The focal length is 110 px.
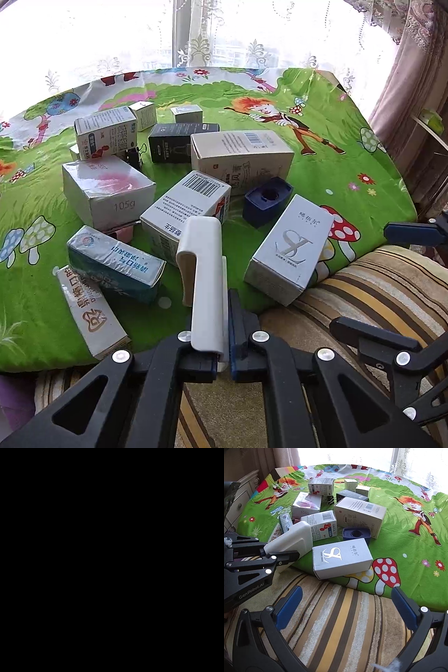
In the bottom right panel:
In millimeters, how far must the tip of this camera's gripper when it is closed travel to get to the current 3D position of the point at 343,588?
34

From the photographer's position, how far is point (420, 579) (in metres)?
0.150

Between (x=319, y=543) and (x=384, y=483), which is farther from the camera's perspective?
(x=384, y=483)

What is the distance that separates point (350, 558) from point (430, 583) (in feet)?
0.549

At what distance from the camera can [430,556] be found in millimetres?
170

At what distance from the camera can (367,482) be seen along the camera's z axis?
0.383 metres

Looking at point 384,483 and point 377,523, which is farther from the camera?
point 384,483

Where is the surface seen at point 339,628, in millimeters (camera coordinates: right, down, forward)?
(2, 77, 102)

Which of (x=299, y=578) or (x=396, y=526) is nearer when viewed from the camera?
(x=299, y=578)

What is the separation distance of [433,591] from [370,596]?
0.438 ft

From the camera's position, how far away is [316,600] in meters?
0.132

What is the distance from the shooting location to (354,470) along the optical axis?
43.6 centimetres

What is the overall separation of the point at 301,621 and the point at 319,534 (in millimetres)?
153

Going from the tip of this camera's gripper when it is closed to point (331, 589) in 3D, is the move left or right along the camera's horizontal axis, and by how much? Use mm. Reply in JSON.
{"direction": "left", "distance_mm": 22}

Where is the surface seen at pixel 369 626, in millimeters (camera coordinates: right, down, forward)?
(36, 78, 100)

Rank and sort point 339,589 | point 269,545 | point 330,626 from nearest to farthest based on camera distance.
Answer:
point 330,626 → point 269,545 → point 339,589

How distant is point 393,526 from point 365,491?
0.131 m

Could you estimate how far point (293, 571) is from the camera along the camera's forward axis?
18.9 cm

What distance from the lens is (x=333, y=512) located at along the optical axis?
195 millimetres

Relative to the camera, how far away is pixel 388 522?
0.755ft

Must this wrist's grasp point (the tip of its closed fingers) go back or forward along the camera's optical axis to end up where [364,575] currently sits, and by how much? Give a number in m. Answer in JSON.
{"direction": "forward", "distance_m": 0.038}

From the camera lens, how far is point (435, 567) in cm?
15.5

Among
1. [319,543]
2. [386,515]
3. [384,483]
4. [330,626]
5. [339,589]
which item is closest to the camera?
[330,626]

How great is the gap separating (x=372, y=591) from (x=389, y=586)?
3.2cm

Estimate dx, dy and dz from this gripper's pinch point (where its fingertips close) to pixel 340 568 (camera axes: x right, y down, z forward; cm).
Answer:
(-0.9, -1.9, 1.5)

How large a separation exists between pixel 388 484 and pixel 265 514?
21.60 inches

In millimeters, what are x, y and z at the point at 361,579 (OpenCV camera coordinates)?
(41, 32, 165)
